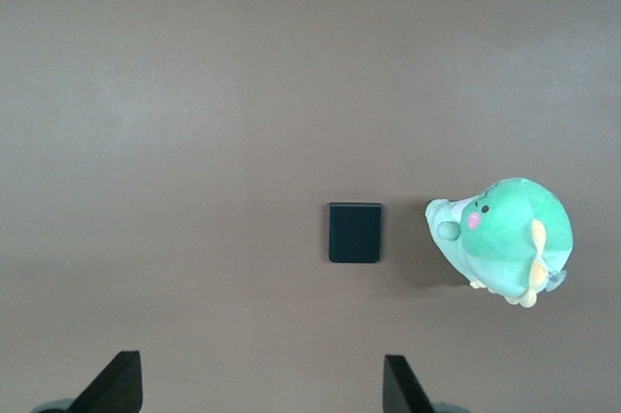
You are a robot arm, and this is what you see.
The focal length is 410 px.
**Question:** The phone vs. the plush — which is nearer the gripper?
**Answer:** the plush

